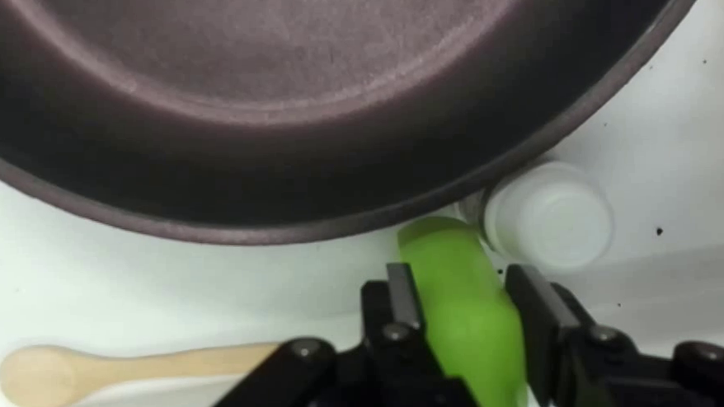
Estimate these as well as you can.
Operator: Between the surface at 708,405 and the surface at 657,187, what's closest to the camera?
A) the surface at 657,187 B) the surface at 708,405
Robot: B
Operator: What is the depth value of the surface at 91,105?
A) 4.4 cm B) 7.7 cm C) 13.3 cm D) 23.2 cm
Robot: D
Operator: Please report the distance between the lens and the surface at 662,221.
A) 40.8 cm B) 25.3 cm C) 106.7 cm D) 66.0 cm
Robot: B
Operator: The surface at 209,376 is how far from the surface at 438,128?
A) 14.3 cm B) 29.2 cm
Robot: A
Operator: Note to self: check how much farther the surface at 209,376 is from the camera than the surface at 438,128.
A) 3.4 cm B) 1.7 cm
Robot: A
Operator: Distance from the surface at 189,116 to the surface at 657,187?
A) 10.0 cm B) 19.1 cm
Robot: B
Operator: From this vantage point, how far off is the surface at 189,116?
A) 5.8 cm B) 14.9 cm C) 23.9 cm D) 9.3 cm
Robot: C
